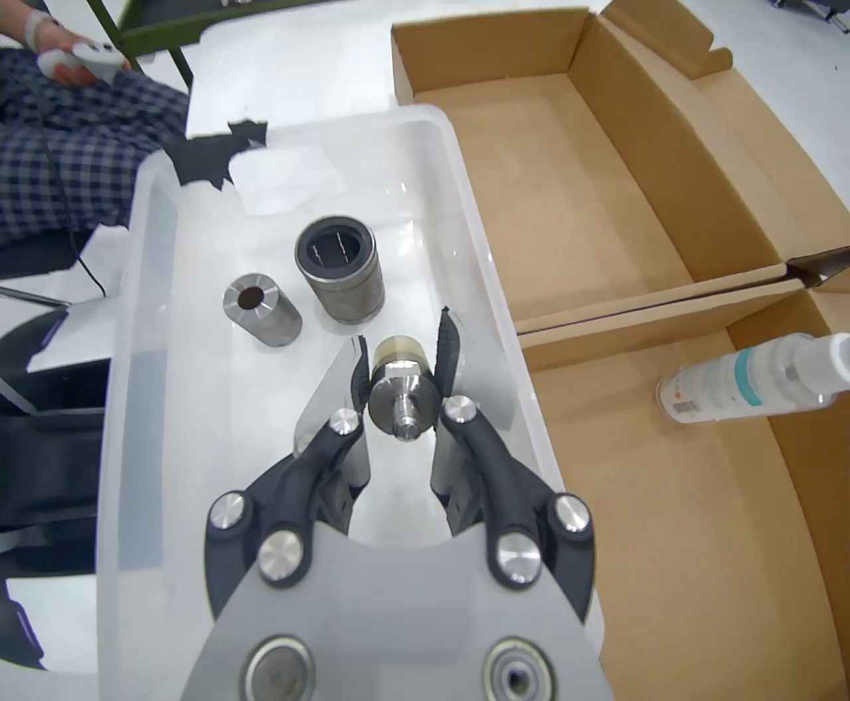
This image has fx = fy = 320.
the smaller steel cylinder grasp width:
3.5 cm
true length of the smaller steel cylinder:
6.0 cm
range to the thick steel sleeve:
19.1 cm
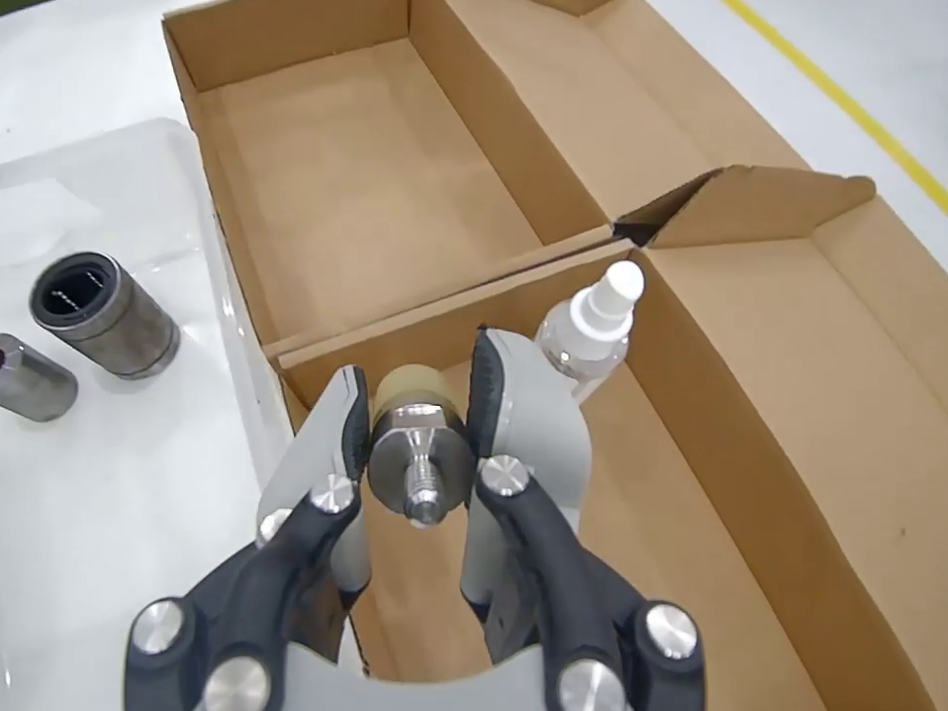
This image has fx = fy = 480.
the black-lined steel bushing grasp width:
5.1 cm
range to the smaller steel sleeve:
25.6 cm
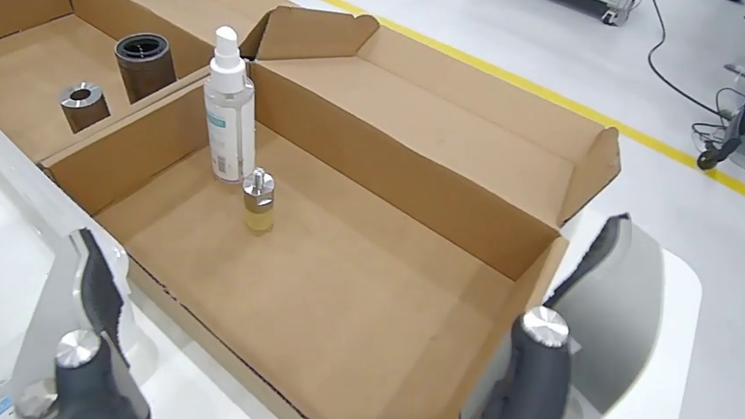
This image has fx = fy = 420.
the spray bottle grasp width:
3.8 cm
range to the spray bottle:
33.3 cm
